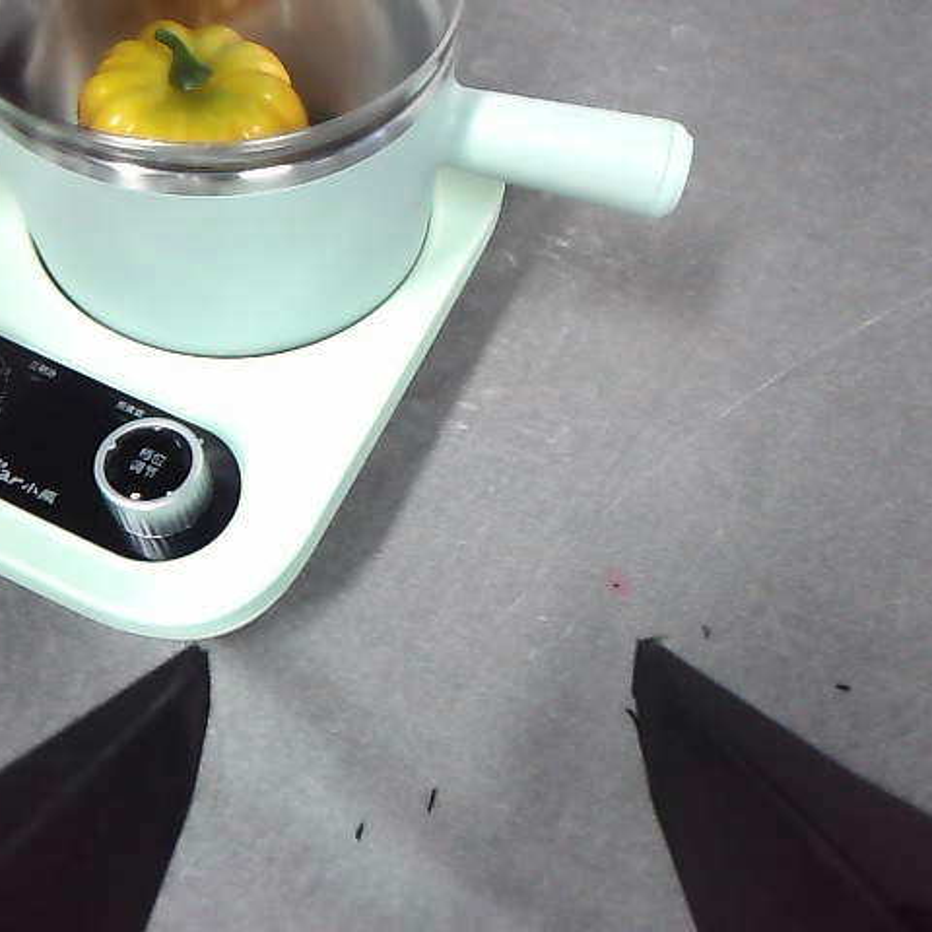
The horizontal and vertical correction to target the pumpkin at <193, 88> is 8 cm left and 8 cm up.
The fingertips would draw even with the pumpkin at <193, 88> after a forward move of 22 cm.
